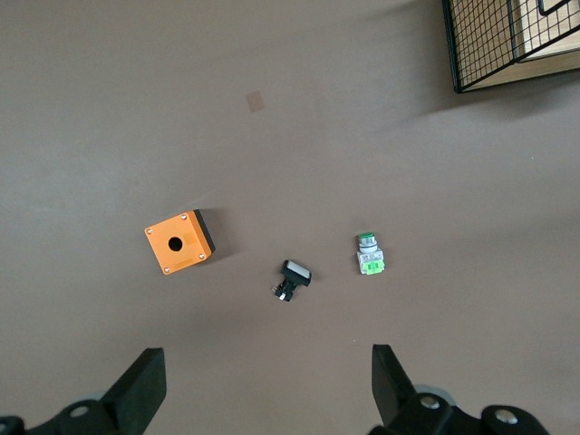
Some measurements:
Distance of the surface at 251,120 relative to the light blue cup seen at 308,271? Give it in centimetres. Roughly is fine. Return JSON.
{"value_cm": null}
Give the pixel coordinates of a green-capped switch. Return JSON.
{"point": [368, 255]}
